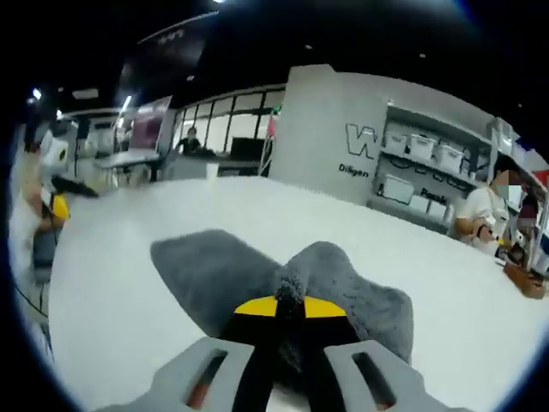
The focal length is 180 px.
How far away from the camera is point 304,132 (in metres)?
2.705

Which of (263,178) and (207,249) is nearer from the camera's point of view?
(207,249)

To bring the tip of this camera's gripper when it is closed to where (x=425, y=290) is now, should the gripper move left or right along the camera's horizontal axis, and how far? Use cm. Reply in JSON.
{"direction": "right", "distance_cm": 28.3}

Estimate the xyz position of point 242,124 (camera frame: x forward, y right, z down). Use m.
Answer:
(4.110, -1.053, -2.266)

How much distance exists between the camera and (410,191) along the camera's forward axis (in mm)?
1802

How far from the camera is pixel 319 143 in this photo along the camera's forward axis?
8.735 ft

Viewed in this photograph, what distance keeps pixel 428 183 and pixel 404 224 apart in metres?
1.884

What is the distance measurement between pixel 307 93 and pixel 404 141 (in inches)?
68.40

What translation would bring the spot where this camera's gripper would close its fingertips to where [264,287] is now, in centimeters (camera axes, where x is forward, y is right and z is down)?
(11.0, -3.8, 4.8)

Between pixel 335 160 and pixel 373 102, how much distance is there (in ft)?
3.701

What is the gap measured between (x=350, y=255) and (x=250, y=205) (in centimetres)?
36.7

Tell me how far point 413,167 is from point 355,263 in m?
2.451

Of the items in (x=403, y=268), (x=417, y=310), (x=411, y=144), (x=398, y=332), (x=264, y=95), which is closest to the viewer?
(x=398, y=332)

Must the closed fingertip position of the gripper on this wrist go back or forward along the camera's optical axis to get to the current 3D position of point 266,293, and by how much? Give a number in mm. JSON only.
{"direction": "forward", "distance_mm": 99}

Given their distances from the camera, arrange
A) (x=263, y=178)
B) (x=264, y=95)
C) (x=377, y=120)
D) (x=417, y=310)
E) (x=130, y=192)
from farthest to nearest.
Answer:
(x=264, y=95), (x=377, y=120), (x=263, y=178), (x=130, y=192), (x=417, y=310)

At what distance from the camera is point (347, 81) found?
219.7 cm

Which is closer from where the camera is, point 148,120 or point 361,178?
point 148,120

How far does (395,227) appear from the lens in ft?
2.274

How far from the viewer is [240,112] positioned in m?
4.081

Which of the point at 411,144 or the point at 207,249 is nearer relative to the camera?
the point at 207,249

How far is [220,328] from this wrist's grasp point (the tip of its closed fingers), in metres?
0.114

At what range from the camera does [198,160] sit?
7.263 feet

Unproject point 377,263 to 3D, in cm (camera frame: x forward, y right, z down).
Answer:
(36.5, 21.1, 11.4)

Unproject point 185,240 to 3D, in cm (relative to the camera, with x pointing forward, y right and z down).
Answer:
(30.7, -18.7, 5.1)

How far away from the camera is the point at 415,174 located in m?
2.008

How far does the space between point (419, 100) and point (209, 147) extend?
5278mm

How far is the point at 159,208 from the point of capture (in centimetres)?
44.0
